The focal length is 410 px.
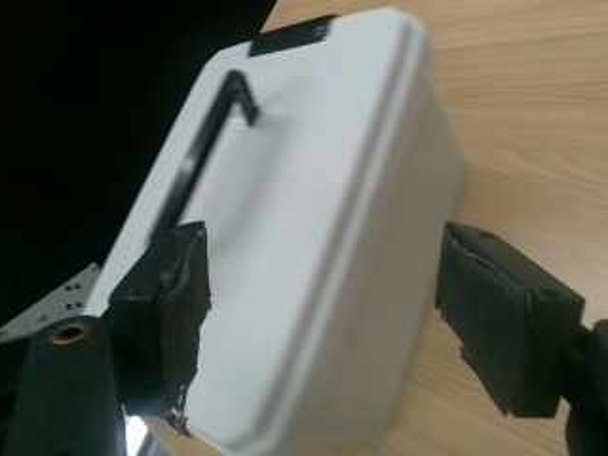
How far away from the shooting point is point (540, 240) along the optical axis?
26.8 centimetres

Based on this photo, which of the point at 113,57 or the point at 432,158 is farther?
the point at 113,57

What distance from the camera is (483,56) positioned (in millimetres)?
351

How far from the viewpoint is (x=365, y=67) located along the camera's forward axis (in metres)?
0.223

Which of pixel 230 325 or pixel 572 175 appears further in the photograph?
pixel 572 175

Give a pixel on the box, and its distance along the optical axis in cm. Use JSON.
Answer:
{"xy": [314, 238], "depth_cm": 19.3}

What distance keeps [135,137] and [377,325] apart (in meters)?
1.027

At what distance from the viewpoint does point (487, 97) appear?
0.333 meters

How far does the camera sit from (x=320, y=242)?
0.625 feet

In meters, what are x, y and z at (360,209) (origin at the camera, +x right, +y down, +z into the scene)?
(0.026, -0.008, 0.194)

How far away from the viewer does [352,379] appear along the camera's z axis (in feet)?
0.722

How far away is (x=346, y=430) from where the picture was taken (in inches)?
9.00

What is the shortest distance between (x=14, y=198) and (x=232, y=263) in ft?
3.212

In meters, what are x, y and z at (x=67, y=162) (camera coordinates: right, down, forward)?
(-0.589, -0.163, 1.002)

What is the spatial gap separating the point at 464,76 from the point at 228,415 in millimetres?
321

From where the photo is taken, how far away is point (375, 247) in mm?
201

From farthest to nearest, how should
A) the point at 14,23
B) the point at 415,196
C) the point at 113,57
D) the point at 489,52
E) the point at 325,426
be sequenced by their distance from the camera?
the point at 113,57 → the point at 14,23 → the point at 489,52 → the point at 415,196 → the point at 325,426

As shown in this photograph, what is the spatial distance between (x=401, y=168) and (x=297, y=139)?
0.194 feet
